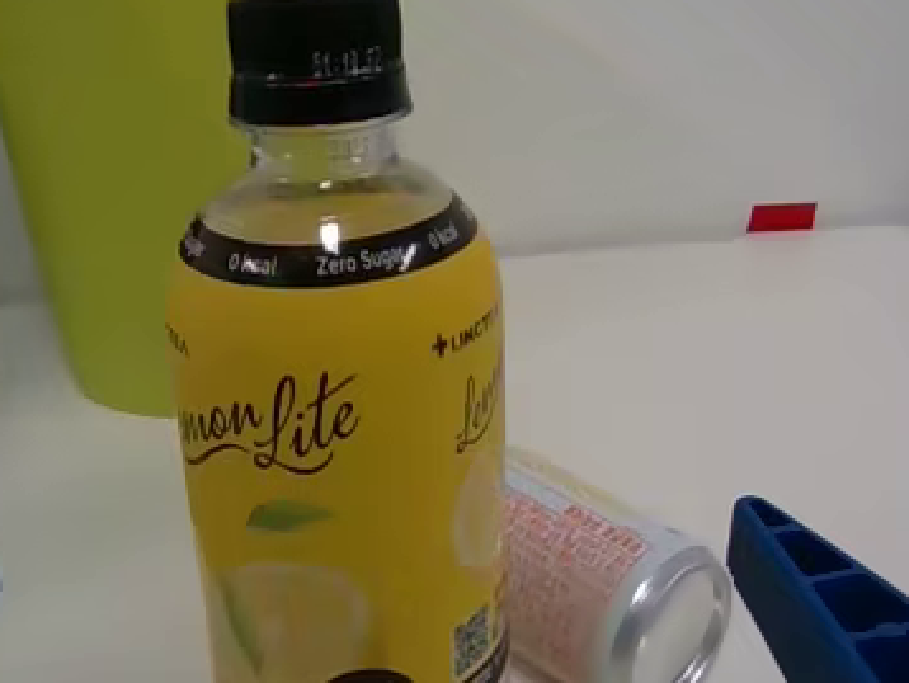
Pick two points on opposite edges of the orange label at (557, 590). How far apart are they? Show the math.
Real size ≈ 5.1 cm
Opposite edges: (525, 655), (606, 494)
Apparent size = sqrt((606 - 525)^2 + (655 - 494)^2) = 180 px
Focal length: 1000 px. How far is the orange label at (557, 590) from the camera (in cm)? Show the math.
Distance from the camera = focal length * real size / apparent size = 1000 * 5.1 / 180 = 28.3 cm
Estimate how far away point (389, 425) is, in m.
0.17
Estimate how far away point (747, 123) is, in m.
0.62
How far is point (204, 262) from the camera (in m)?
0.17
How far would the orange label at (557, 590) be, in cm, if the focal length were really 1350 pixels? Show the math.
Distance from the camera = focal length * real size / apparent size = 1350 * 5.1 / 180 = 38.2 cm
